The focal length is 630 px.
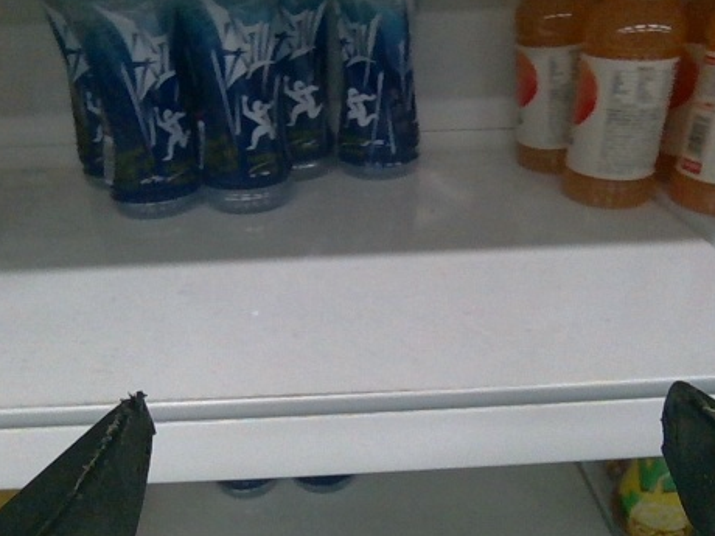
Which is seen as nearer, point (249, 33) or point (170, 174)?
point (249, 33)

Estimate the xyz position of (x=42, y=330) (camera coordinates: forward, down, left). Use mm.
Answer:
(331, 34, 170)

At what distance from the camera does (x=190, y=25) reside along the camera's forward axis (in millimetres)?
408

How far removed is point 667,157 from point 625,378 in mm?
252

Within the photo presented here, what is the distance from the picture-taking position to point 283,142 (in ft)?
1.531

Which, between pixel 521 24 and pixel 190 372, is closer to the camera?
pixel 190 372

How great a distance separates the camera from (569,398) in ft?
0.946

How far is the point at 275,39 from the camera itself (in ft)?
1.533

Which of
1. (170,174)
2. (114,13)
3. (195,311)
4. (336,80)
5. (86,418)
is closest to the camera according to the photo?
(86,418)

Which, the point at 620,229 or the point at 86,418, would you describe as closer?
the point at 86,418

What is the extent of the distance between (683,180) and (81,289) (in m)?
0.409

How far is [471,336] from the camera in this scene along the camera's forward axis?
320mm

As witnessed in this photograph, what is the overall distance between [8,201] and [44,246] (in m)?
0.106

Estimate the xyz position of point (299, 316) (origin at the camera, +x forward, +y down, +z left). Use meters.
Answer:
(0.340, 0.027, 0.032)

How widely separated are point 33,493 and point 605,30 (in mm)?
438

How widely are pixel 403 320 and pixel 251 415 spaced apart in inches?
3.88

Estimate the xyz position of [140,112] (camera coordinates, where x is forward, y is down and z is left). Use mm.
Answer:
(428, -107, 149)

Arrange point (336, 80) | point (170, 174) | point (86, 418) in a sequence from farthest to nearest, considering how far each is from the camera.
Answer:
point (336, 80) → point (170, 174) → point (86, 418)

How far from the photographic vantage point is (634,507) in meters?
0.529

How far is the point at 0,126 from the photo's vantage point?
545mm

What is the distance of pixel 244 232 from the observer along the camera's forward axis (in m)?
0.439

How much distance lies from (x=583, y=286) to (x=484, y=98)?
0.836 feet

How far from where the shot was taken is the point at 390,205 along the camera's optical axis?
473mm
